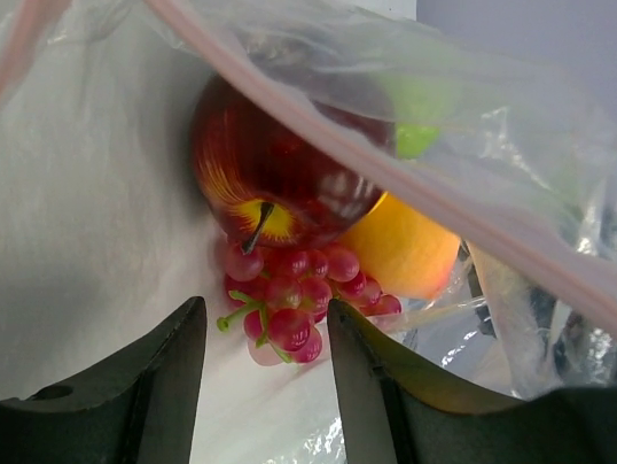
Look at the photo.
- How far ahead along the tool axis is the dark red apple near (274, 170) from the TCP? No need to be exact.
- Roughly 4 centimeters ahead of the tips.
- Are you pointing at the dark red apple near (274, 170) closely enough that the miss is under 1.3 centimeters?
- No.
